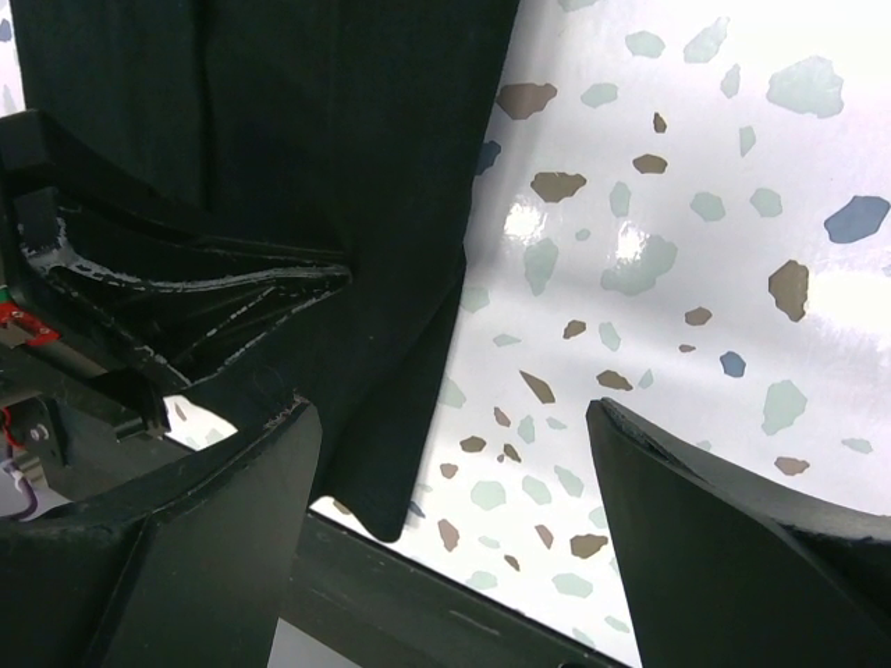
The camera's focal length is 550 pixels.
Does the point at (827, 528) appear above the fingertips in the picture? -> no
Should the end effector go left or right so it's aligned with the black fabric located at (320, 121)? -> left
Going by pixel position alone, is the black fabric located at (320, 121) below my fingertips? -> no
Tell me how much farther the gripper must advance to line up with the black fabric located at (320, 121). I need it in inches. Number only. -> 5.0
